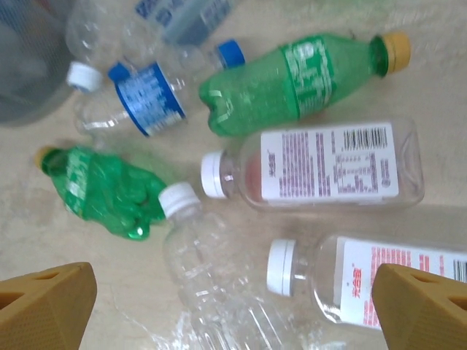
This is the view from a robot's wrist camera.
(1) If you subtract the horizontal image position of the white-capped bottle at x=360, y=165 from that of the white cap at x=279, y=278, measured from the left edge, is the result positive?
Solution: No
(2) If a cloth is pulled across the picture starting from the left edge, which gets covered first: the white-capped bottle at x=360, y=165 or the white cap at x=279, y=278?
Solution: The white cap
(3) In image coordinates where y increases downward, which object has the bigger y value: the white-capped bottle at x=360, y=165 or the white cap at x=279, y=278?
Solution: The white cap
